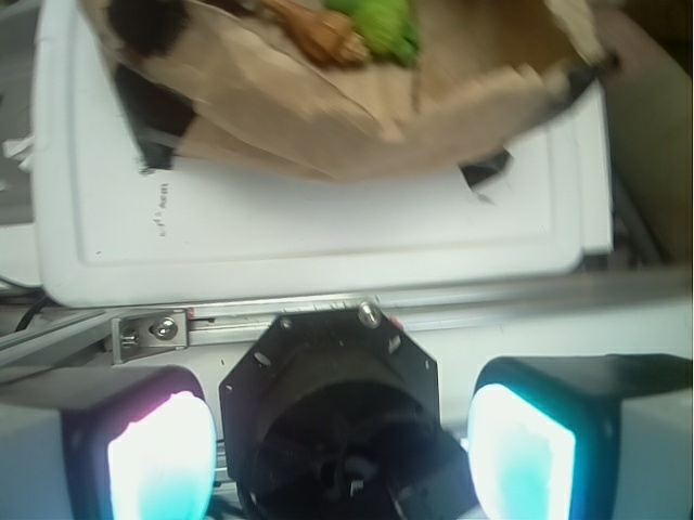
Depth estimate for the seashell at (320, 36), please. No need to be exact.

243 mm

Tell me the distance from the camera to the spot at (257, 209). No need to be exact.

276 mm

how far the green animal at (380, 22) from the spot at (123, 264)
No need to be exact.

259 mm

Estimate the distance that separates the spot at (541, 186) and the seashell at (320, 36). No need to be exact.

214 mm

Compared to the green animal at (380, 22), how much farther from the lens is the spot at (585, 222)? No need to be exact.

52 mm

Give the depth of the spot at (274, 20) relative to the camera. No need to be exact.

259 mm

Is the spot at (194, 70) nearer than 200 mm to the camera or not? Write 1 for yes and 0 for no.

1

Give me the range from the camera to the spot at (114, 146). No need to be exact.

268 mm

